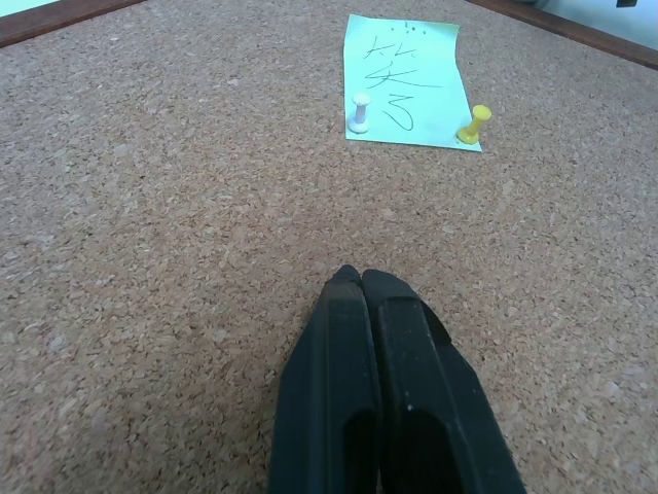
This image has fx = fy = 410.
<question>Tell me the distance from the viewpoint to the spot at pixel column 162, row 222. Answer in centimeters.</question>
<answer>About 11.3 cm from the camera.</answer>
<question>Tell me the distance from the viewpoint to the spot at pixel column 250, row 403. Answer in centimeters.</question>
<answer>About 8.7 cm from the camera.</answer>
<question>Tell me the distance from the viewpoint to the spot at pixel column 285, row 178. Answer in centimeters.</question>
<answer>About 12.9 cm from the camera.</answer>
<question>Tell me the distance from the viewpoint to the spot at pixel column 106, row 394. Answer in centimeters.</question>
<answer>About 8.5 cm from the camera.</answer>
